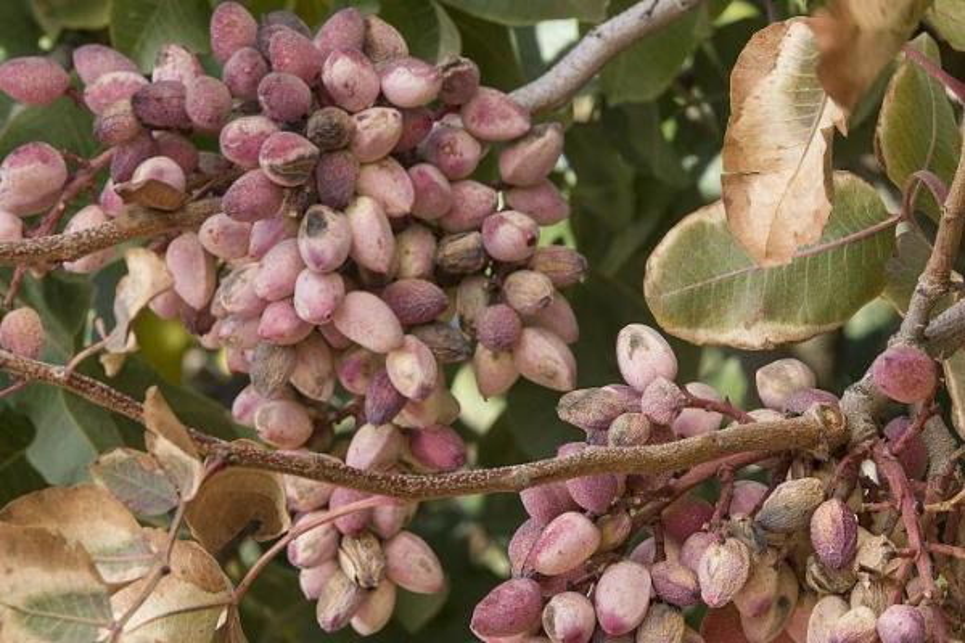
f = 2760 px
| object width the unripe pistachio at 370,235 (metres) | 0.01 |
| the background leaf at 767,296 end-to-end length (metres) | 0.07 |
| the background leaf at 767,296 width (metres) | 0.04 |
